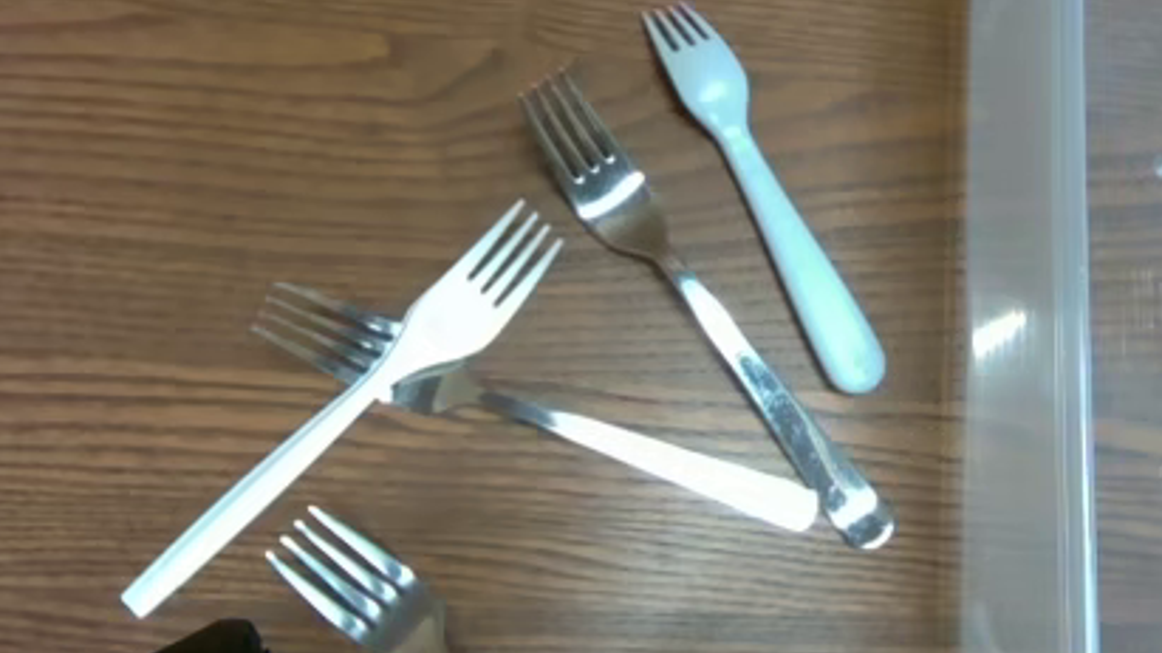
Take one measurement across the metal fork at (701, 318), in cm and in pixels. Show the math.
Actual size ≈ 19.8 cm
Edge pixels: (532, 88), (868, 546)
Size in the image = √((868 - 532)² + (546 - 88)²) = 568 px
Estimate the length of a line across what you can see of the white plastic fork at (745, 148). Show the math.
Actual size ≈ 15.8 cm
Edge pixels: (670, 6), (872, 388)
Size in the image = √((872 - 670)² + (388 - 6)²) = 432 px
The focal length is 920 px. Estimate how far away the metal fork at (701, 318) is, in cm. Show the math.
Depth = focal length · actual size / size in the image = 920 · 19.8 / 568 = 32.1 cm
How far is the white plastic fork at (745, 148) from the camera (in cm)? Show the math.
Depth = focal length · actual size / size in the image = 920 · 15.8 / 432 = 33.6 cm
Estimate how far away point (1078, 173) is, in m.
0.240
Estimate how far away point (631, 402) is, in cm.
30.7
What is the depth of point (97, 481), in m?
0.277
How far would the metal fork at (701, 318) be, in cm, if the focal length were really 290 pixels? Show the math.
Depth = focal length · actual size / size in the image = 290 · 19.8 / 568 = 10.1 cm
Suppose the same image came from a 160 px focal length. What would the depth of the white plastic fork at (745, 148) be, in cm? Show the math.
Depth = focal length · actual size / size in the image = 160 · 15.8 / 432 = 5.9 cm
